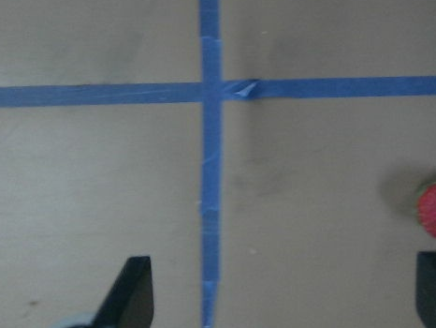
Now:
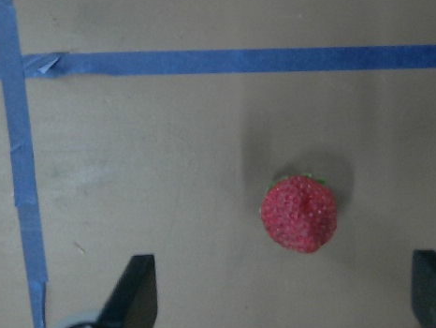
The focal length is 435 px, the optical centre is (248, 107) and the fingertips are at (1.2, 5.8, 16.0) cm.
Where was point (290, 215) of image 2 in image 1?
out of view
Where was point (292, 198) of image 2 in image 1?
out of view
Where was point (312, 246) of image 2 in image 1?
out of view
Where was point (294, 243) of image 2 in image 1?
out of view
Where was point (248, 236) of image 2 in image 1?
[397, 232]
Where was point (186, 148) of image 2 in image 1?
[352, 159]
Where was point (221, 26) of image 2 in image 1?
[388, 58]
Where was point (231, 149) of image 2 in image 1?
[388, 159]
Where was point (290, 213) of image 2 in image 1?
out of view
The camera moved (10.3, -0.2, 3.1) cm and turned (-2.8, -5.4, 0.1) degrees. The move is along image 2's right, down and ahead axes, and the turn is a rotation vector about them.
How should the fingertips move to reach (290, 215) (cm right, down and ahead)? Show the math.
Match in image 1: out of view, so can't triangulate
Depth ≈ 17.0 cm
Right of the camera = (x − centre x) × depth ÷ focal length = (290 − 248) × 17.0 ÷ 435 = 1.6 cm
Down from the camera = (y − centre y) × depth ÷ focal length = (215 − 107) × 17.0 ÷ 435 = 4.2 cm
Offset = (right, down, depth) − fingertips = (1.6, 4.2, 17.0) − (1.2, 5.8, 16.0) = (0.4, -1.6, 1.0) cm
Is that point where the fingertips would close? maybe
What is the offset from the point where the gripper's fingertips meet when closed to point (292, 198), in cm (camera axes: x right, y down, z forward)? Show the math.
Match in image 1: out of view, so can't triangulate
Depth ≈ 17.3 cm
Right of the camera = (x − centre x) × depth ÷ focal length = (292 − 248) × 17.3 ÷ 435 = 1.7 cm
Down from the camera = (y − centre y) × depth ÷ focal length = (198 − 107) × 17.3 ÷ 435 = 3.6 cm
Offset = (right, down, depth) − fingertips = (1.7, 3.6, 17.3) − (1.2, 5.8, 16.0) = (0.5, -2.2, 1.3) cm
Is that point where the fingertips would close? no
